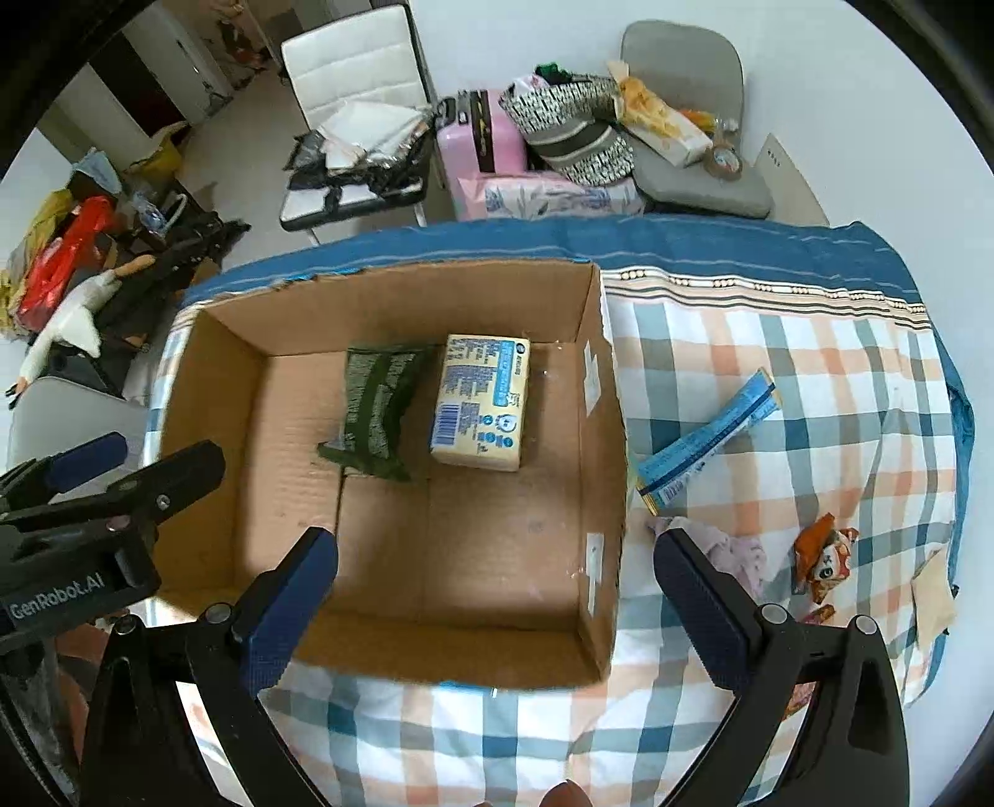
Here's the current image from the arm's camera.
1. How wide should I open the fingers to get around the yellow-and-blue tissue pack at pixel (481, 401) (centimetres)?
About 6.0 centimetres across.
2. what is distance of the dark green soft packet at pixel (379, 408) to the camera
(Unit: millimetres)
The dark green soft packet at pixel (379, 408) sits about 268 millimetres away.
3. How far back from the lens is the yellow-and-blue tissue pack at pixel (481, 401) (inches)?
That's 10.2 inches.
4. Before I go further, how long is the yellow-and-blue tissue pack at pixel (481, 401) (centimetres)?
My estimate is 9.4 centimetres.
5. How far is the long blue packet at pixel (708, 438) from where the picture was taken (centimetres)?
Somewhere near 27.2 centimetres.
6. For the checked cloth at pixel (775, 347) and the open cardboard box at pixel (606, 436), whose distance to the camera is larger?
That's the checked cloth.
